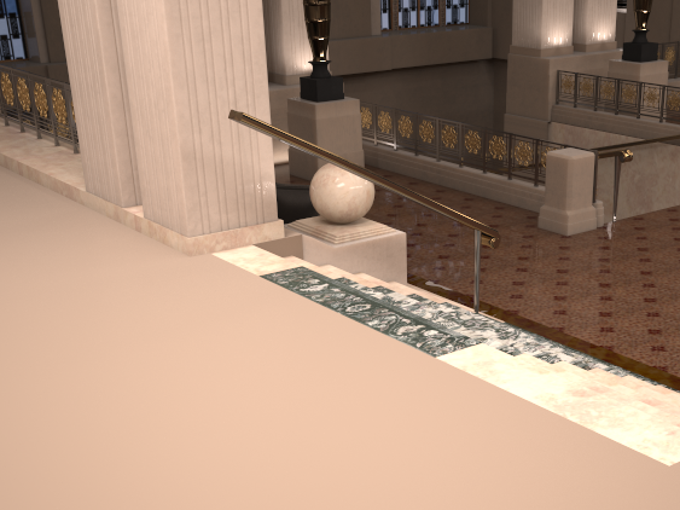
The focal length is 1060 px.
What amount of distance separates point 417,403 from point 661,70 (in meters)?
13.3

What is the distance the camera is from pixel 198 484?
431cm

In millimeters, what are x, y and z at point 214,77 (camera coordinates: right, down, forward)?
(-800, -1124, 7284)

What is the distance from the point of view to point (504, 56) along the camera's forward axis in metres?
25.4

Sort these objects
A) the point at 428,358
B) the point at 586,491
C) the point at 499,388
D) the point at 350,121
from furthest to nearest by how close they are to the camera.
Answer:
the point at 350,121, the point at 428,358, the point at 499,388, the point at 586,491

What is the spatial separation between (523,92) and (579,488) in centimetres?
1447

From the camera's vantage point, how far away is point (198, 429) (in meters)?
4.81

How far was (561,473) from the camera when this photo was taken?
167 inches

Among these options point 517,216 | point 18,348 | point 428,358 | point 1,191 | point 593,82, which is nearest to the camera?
point 428,358

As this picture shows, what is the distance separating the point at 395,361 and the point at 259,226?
246cm

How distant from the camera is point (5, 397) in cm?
525

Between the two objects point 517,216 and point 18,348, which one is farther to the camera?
point 517,216

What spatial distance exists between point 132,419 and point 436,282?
17.2 ft

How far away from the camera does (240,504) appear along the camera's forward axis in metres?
4.13

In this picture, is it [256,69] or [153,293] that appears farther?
[256,69]

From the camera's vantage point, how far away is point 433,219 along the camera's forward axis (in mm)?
11949

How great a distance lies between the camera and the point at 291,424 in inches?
189

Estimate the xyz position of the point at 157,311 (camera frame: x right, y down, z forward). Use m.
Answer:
(-1.06, 0.34, 6.37)

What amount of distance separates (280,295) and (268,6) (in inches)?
364

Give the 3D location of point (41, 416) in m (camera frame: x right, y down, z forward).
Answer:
(-1.37, 0.75, 5.02)

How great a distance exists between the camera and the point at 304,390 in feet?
17.0

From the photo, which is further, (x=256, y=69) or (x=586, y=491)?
(x=256, y=69)

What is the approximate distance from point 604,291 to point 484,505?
225 inches
